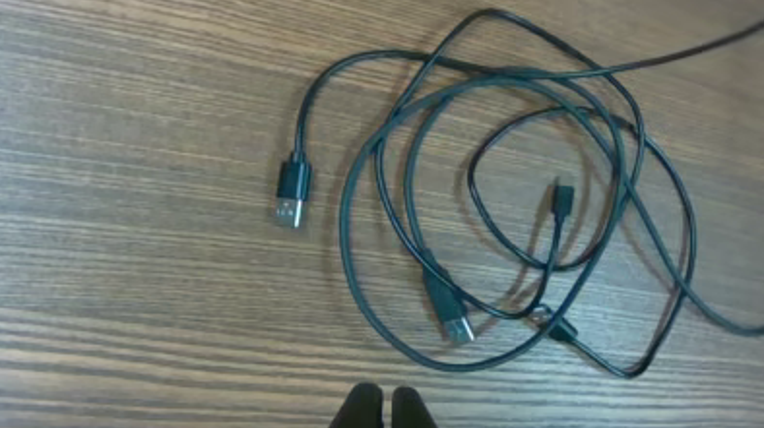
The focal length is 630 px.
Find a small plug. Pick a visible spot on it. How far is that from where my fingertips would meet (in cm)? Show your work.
Where the fingertips would meet: at (387, 417), depth ≈ 9.5 cm
Small plug: at (295, 171), depth ≈ 28.6 cm
Ahead = object depth − fingertip depth = 28.6 − 9.5 = 19.1 cm
Right of the fingertips ≈ -4.3 cm
Down from the fingertips ≈ -4.4 cm
Straight-line distance = √(ahead² + right² + down²) = √(19.1² + (-4.3)² + (-4.4)²) = 20.1 cm
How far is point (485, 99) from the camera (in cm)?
33.7
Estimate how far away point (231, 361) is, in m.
0.275
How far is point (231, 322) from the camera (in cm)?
27.6
